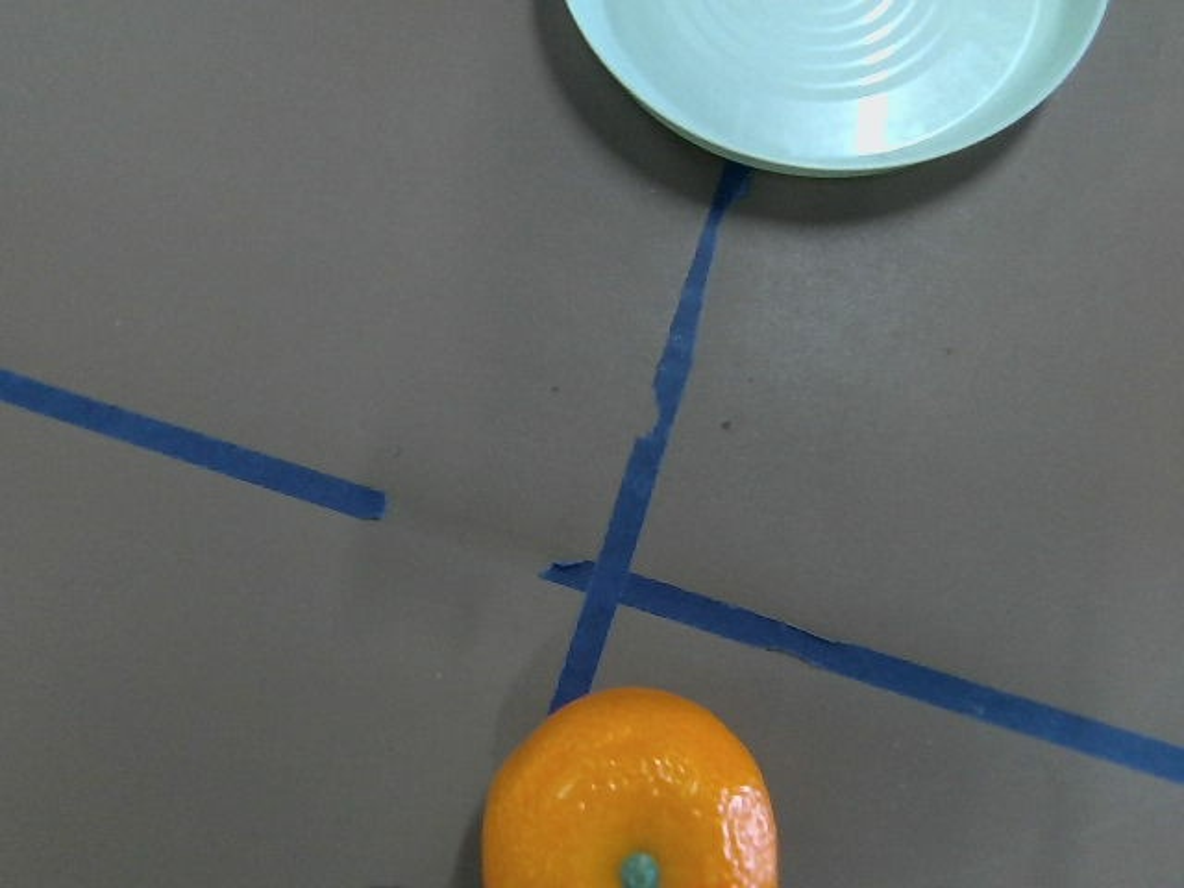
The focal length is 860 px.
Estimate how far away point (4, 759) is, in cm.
25.0
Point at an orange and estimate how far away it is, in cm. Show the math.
Location: (631, 790)
Edges: (491, 788), (766, 788)
Apparent size = 766 - 491 = 275 px
Real size ~ 6.7 cm
Depth = focal length * real size / apparent size = 860 * 6.7 / 275 = 21.0 cm
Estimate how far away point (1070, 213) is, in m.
0.277
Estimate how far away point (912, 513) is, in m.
0.259
